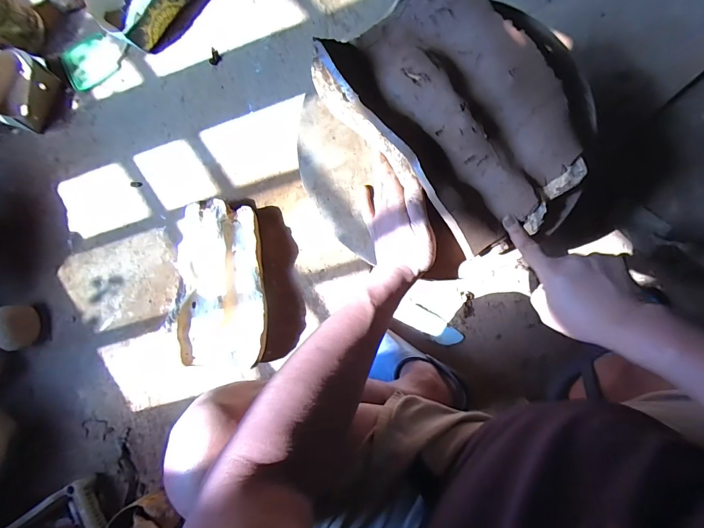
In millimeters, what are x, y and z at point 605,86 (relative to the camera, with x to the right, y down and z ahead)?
(511, -359, 674)

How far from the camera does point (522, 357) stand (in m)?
0.699

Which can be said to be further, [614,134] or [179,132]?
[179,132]

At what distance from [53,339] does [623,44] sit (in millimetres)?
1435

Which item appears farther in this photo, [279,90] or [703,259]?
[279,90]

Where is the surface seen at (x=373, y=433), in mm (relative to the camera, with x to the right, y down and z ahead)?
(25, 176, 384)

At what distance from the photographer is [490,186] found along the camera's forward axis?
0.432 metres

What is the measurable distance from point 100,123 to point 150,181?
0.734ft

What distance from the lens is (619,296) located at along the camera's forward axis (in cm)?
34.2

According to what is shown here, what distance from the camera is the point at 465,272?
2.393 feet

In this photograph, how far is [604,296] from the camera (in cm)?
34.8

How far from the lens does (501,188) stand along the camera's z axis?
42.6cm

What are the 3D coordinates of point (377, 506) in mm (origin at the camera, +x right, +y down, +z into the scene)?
(27, 231, 354)

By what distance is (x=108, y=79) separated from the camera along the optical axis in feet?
3.097

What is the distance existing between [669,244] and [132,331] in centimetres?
115.9

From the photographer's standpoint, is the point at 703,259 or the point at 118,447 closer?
the point at 703,259

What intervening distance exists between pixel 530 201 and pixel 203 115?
0.790m

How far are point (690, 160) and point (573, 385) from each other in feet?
1.600

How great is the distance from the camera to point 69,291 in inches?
36.11

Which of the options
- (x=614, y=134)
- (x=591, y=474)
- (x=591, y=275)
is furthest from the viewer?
(x=614, y=134)

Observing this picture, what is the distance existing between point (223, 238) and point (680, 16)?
3.379 feet

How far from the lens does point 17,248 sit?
0.894 meters

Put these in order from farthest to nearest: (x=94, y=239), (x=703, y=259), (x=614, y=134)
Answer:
(x=94, y=239) > (x=614, y=134) > (x=703, y=259)
